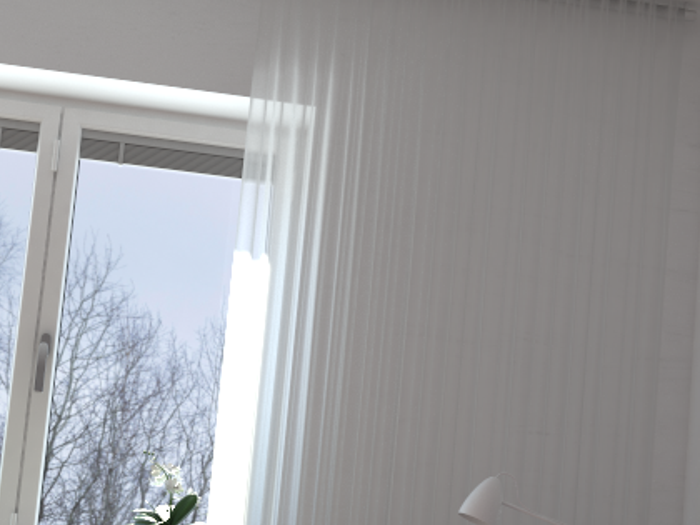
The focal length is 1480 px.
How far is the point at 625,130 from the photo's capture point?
452 cm

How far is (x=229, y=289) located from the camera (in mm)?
4570

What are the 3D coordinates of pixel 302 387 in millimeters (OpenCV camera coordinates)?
(-135, 355, 4194)

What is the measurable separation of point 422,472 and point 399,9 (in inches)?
54.3

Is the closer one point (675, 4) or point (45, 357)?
point (45, 357)

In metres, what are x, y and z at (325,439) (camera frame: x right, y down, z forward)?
(-0.07, 0.50, 4.18)

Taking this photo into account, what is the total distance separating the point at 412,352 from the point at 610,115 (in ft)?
3.11

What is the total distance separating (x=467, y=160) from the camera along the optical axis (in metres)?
4.43

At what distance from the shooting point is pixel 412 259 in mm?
4348

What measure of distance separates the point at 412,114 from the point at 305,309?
666 mm

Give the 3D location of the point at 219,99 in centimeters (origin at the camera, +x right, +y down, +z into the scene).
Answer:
(-39, -48, 448)

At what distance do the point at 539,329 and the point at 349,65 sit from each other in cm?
95

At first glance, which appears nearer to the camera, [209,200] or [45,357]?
[45,357]

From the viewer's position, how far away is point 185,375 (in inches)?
177

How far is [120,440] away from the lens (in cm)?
441

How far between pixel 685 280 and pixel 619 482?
2.21ft

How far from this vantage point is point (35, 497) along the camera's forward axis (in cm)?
430

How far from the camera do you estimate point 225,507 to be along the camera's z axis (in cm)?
410

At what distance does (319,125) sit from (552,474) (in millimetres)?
1218

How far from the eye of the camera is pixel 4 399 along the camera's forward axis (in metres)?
4.39
